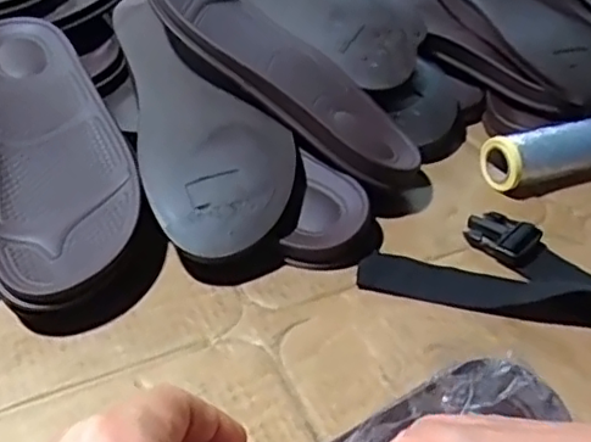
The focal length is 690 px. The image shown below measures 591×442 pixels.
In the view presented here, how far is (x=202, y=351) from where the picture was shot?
400 millimetres

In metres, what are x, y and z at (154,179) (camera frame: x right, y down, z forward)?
(-0.091, -0.027, 0.446)

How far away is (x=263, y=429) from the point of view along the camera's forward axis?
1.190 feet

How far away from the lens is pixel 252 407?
37.3cm

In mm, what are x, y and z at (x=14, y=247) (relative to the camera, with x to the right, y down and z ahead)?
(-168, 16, 411)

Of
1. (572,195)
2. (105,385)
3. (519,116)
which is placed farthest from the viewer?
(519,116)

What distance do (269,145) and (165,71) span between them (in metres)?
0.108

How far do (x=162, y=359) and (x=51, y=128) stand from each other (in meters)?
0.185

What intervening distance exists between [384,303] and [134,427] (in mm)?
274

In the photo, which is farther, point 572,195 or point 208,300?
point 572,195

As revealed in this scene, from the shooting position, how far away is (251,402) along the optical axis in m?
0.375

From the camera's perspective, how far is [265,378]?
389mm

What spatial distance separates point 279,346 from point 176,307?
0.225 feet

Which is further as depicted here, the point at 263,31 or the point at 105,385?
the point at 263,31

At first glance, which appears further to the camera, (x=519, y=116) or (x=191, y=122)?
(x=519, y=116)

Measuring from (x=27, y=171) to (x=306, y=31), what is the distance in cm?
24.5

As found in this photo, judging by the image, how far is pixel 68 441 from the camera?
17.1 centimetres

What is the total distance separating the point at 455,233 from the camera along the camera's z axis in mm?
484

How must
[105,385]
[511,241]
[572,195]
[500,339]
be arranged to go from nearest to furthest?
[105,385] → [500,339] → [511,241] → [572,195]

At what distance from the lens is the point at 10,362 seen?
0.388m

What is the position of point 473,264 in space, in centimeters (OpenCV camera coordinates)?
(11.7, 2.9, 46.1)

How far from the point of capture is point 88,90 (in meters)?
0.497

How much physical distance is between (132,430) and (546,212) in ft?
1.314
